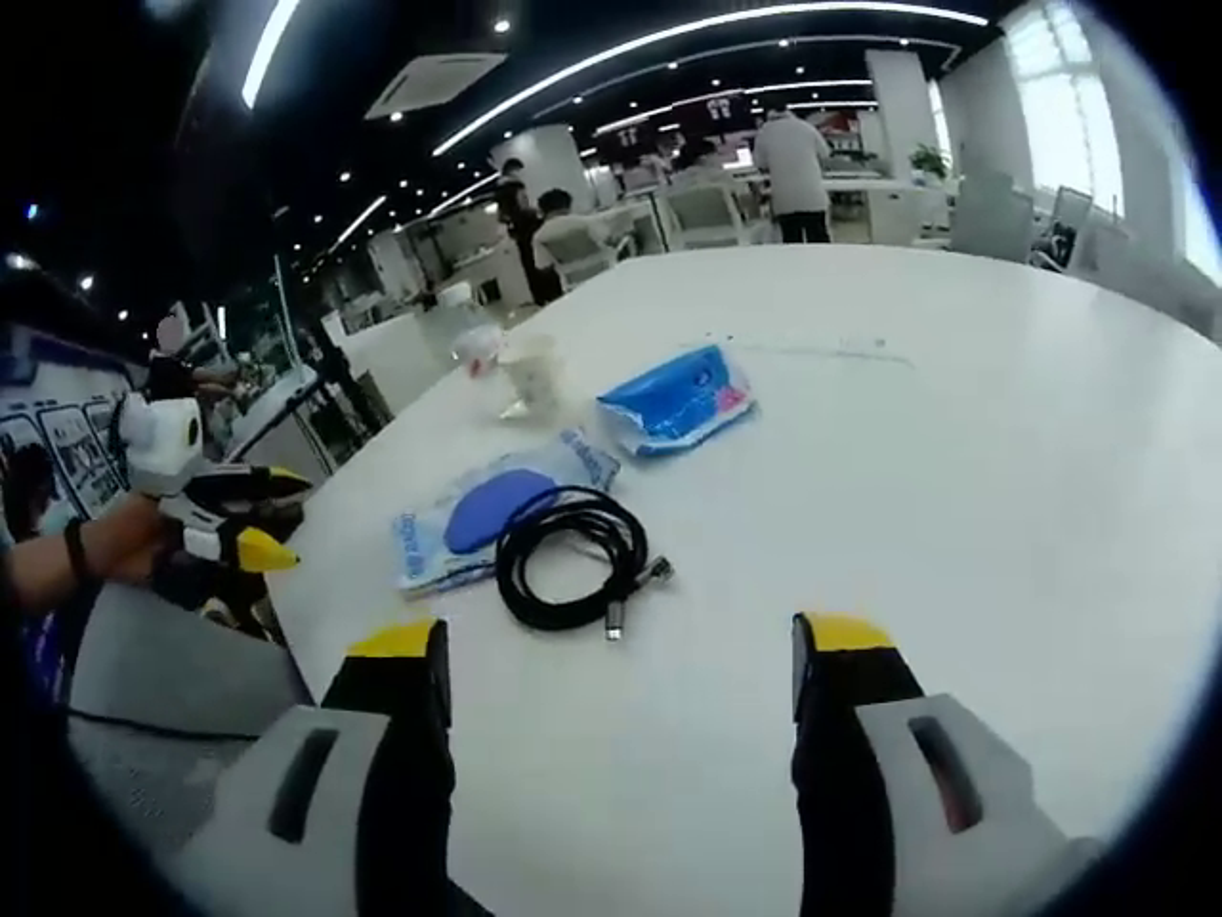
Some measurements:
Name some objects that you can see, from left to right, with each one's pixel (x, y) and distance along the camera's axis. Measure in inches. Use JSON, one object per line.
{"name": "light blue plastic packet", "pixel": [443, 545], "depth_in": 12.7}
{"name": "blue oval object", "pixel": [480, 516], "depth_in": 13.3}
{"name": "office chair", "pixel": [577, 255], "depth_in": 102.6}
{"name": "coiled black cable", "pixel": [592, 514], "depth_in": 11.5}
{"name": "light blue plastic packet", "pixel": [678, 404], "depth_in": 14.5}
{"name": "office chair", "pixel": [707, 216], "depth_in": 81.9}

